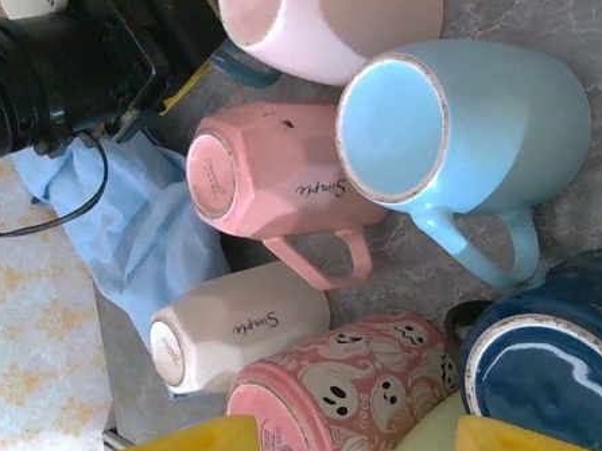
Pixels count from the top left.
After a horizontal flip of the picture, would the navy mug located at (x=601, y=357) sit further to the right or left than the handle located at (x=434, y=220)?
Left
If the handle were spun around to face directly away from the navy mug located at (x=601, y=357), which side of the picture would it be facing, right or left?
Left
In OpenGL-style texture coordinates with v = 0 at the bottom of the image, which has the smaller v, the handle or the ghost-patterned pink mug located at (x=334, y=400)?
The ghost-patterned pink mug
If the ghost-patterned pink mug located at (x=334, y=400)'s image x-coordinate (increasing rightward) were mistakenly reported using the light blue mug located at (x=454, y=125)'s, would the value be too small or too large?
Too large
